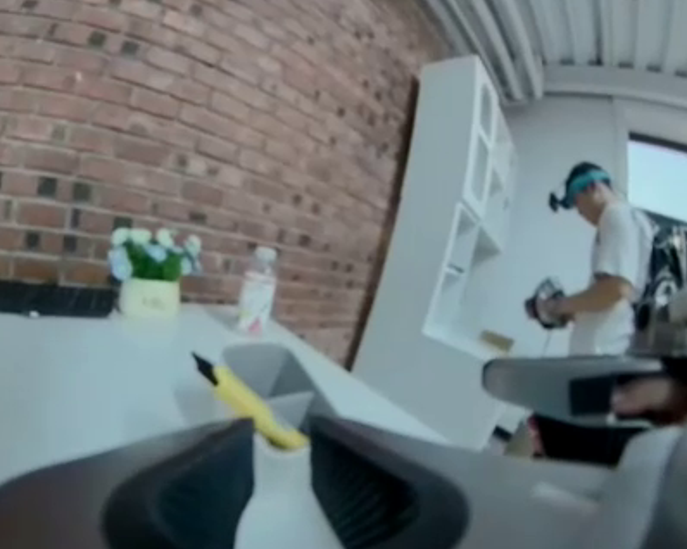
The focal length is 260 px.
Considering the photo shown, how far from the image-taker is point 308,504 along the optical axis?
0.562 ft

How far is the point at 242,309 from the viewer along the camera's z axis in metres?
0.465

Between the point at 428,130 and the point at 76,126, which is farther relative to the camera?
the point at 428,130

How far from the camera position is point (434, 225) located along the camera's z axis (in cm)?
96.8

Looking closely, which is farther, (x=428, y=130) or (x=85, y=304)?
(x=428, y=130)

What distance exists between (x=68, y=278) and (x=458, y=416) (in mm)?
1166

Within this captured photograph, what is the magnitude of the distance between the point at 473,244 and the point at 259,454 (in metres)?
1.168

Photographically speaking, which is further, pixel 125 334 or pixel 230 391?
pixel 125 334

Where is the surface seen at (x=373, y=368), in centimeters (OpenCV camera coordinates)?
(13.3, 38.3, 104.8)

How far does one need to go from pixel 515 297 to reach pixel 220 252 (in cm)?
190.8

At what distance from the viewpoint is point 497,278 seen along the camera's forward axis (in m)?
1.832

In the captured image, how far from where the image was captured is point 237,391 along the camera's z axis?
149 mm

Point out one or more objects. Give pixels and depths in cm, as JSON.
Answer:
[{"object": "knife", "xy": [237, 397], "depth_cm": 14.4}]

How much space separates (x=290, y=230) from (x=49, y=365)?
676 millimetres

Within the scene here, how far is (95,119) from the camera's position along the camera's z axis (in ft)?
1.101

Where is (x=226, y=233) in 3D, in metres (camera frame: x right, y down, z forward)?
(-0.297, -0.110, 0.623)

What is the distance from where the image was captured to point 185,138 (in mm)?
490

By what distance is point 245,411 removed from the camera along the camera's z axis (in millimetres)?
147
